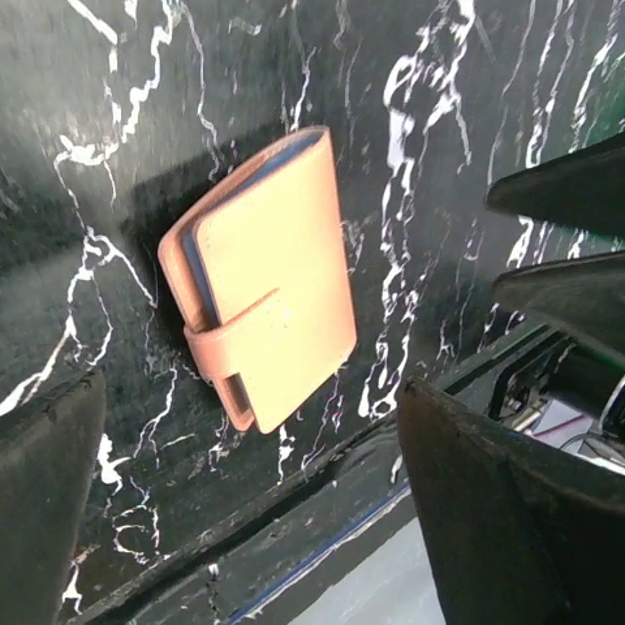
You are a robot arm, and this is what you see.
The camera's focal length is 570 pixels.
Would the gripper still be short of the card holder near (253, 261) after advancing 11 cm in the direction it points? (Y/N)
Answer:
N.
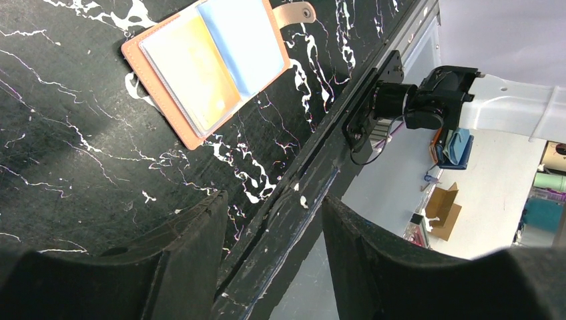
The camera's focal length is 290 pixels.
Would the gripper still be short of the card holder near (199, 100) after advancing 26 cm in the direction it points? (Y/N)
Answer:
N.
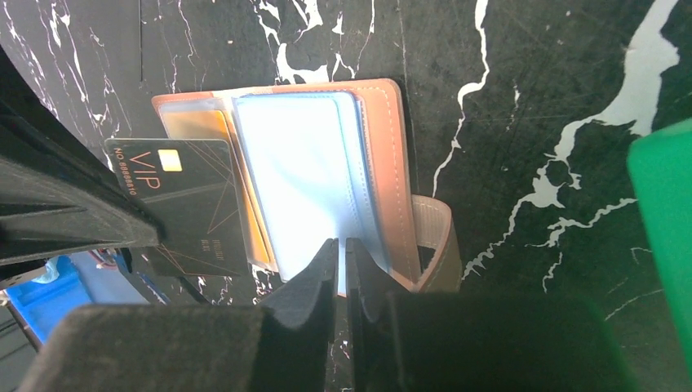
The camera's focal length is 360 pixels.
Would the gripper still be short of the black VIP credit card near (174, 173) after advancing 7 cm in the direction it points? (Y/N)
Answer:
N.
